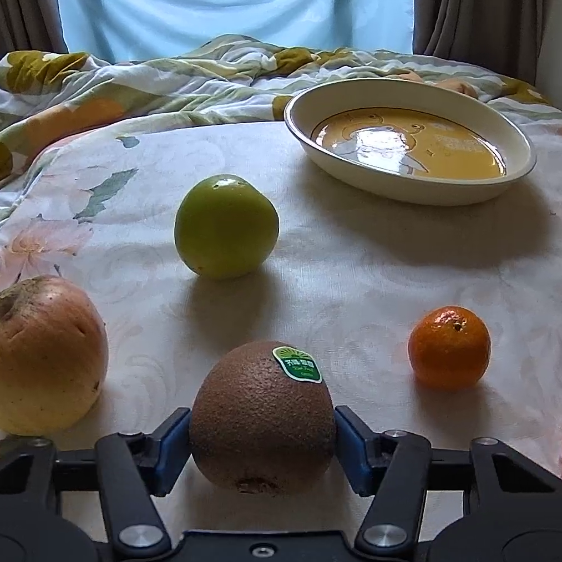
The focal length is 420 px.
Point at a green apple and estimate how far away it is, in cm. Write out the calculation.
Location: (227, 226)
Edge pixels: (191, 270), (256, 189)
Size in the image = sqrt((256 - 191)^2 + (270 - 189)^2) = 104 px
Physical size ≈ 5.2 cm
Depth = focal length * physical size / size in the image = 420 * 5.2 / 104 = 21.0 cm
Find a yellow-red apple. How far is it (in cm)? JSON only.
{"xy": [33, 353], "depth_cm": 13.5}
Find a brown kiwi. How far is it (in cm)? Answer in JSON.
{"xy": [263, 416], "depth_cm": 12.2}
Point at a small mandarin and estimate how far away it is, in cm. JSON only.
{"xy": [449, 349], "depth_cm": 15.3}
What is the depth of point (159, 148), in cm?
33.6
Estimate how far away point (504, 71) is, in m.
1.093
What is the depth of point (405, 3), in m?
1.107
